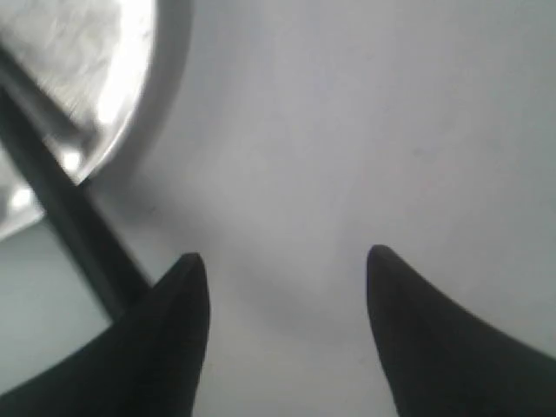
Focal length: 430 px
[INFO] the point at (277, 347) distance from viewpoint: 214 mm
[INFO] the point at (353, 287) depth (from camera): 211 mm
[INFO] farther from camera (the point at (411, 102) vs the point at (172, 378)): The point at (411, 102)
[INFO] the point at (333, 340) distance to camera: 214 mm
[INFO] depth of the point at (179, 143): 205 mm
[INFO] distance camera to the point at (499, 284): 208 mm
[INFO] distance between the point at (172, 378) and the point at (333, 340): 129 mm
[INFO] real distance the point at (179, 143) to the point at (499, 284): 168 mm
